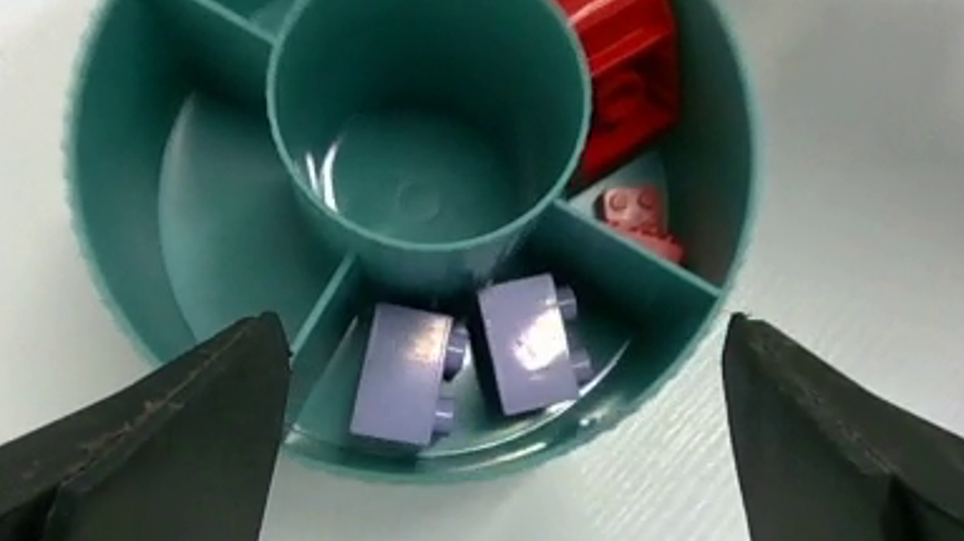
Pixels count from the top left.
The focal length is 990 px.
**If a horizontal line sweeps down the photo from its top edge, which would it touch first, the central cup or the small purple plastic brick at 416,356?**
the central cup

**In a top-to-bottom list of what's in the photo, would the central cup be placed ahead of the small purple plastic brick at 416,356?**
yes

**Is there more horizontal room between the round teal plastic dish at 298,49 and the left edge of the photo than between it and the right edge?**
no

